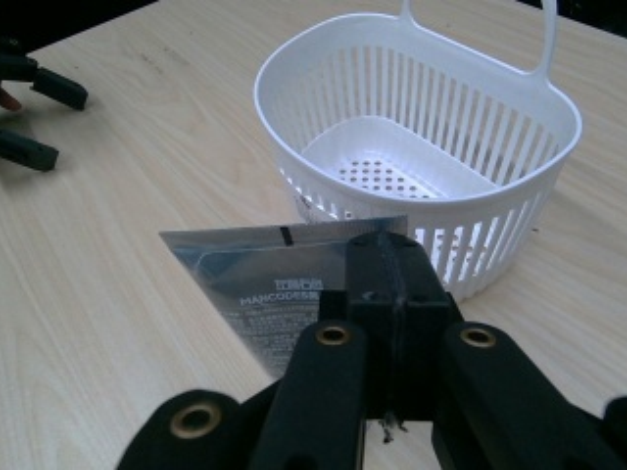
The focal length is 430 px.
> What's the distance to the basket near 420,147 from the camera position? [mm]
288 mm.
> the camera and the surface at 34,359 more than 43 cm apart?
No.
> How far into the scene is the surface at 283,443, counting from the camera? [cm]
5.1 cm.
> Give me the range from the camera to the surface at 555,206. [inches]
10.7 in.
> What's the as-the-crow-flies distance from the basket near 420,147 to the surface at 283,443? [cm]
26.3 cm.
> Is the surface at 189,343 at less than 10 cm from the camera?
No.
